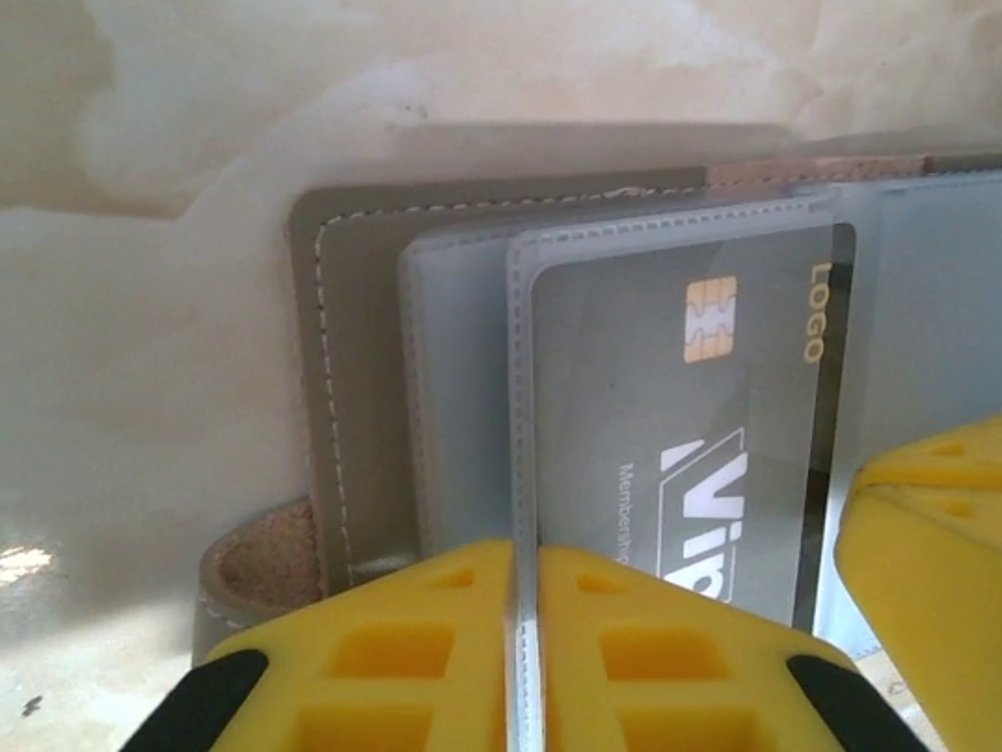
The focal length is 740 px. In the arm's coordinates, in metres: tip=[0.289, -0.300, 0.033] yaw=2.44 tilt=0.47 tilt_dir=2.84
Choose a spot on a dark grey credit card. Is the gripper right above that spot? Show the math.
Dark grey credit card: pixel (686, 360)
Going straight down, the gripper lands at: (497, 538)
Error right in the picture ≈ 0.028 m
Error up in the picture ≈ 0.024 m
Picture right, in the arm's axes = (cos(yaw), sin(yaw)) = (cos(2.44), sin(2.44)) = (-0.764, 0.645)
Picture up, in the arm's axes = (-sin(yaw), cos(yaw)) = (-0.645, -0.764)
Move = error right × picture right + error up × picture up = 0.028 × (-0.764, 0.645) + 0.024 × (-0.645, -0.764) = (-0.037, 0.000) m
New position = tip + move = (0.289, -0.300) + (-0.037, 0.000) = (0.252, -0.300) m
Length of the move = √((-0.037)² + 0.000²) = 0.037 m
Lined up (within 0.02 m)? 0.037 ≥ 0.02, so no
